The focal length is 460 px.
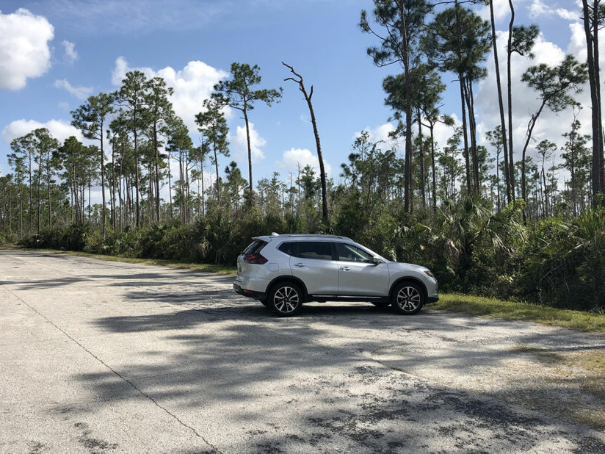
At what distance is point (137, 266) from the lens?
26750mm

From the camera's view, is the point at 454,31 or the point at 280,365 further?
the point at 454,31

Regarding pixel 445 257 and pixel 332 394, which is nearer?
pixel 332 394

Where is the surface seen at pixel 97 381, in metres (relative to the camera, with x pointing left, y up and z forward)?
(2.44, -1.84, 5.46)

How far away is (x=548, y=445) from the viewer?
385 cm

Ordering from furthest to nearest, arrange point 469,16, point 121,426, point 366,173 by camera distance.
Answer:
point 469,16, point 366,173, point 121,426

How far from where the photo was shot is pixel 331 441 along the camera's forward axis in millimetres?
3894

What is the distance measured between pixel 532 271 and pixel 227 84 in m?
33.4

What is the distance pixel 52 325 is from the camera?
8.86 meters

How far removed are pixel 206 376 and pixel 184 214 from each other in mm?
62968

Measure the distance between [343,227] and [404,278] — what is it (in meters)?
11.0

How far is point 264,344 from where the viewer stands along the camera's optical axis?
286 inches

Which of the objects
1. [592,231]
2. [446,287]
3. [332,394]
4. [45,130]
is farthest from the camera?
[45,130]

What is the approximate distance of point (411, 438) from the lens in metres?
3.97

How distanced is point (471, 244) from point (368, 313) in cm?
634

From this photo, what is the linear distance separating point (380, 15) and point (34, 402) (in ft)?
85.0

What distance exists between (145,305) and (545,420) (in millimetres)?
9321

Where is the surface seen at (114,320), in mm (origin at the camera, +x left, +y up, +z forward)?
(3828, -1911, 9358)

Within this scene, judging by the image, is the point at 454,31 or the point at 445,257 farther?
the point at 454,31

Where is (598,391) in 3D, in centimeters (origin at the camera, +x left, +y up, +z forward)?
(-338, -187, 522)

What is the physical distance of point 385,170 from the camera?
2271 cm

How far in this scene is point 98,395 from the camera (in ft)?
16.4

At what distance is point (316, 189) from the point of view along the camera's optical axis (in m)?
62.9
